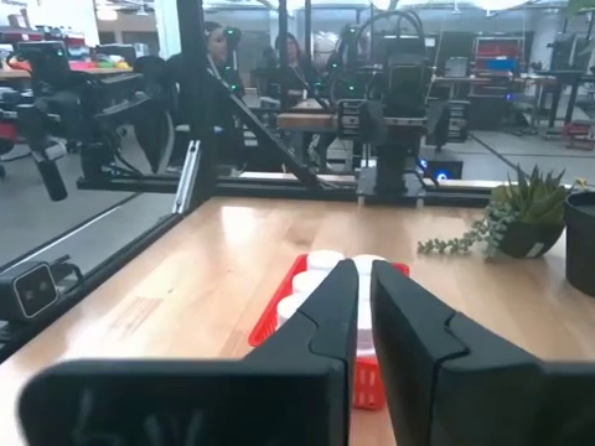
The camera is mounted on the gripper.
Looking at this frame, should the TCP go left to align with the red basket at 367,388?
no
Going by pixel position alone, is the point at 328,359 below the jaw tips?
yes
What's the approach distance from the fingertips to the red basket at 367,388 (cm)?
14
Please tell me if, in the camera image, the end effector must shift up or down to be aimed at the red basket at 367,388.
down
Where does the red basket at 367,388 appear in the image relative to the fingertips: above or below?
below
